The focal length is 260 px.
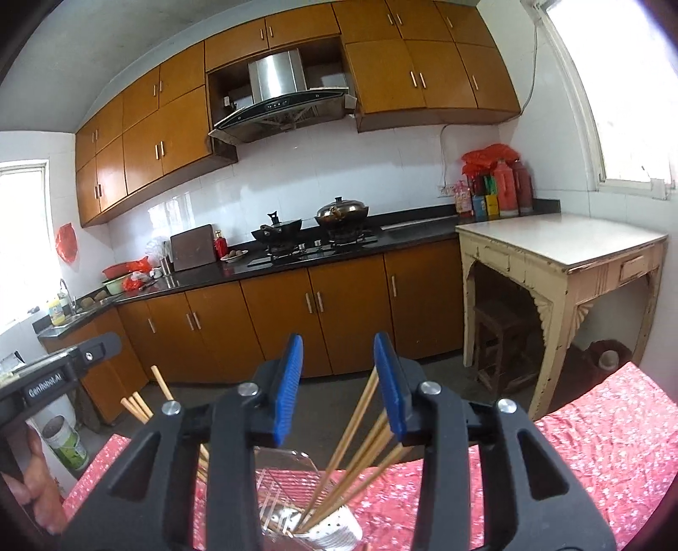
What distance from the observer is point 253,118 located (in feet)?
3.970

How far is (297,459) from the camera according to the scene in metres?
0.209

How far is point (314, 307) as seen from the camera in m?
1.344

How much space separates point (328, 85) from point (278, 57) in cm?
45.3

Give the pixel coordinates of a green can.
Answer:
(68, 441)

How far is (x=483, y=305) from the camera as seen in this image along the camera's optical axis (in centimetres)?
108.5

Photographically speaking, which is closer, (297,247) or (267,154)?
(297,247)

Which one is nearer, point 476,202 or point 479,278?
point 479,278

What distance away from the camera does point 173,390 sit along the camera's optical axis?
1534 millimetres

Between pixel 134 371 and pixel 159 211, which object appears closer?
pixel 134 371

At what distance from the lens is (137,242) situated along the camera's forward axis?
186.7 centimetres

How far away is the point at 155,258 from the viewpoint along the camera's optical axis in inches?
70.85

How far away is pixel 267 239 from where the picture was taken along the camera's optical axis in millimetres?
1441

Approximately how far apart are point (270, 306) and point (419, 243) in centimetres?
83.2

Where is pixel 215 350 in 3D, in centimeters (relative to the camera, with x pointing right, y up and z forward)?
(-76.2, -45.9, 145.1)

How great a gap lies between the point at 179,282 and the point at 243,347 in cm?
59.7

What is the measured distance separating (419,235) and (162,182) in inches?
68.87

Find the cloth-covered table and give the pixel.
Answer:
(602, 441)

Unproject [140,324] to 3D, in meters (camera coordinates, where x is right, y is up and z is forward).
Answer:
(-1.403, -0.342, 1.433)
